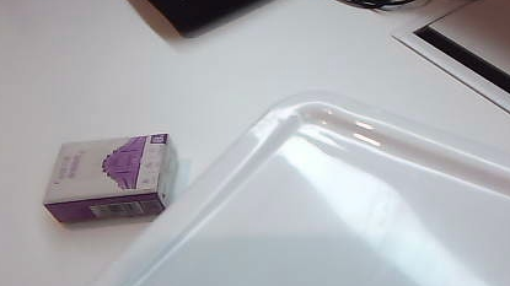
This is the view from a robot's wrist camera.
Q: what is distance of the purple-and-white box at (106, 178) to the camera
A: From the lens, the purple-and-white box at (106, 178) is about 35.5 cm away.
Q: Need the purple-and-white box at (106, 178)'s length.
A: The estimate for the length of the purple-and-white box at (106, 178) is 7.8 cm.
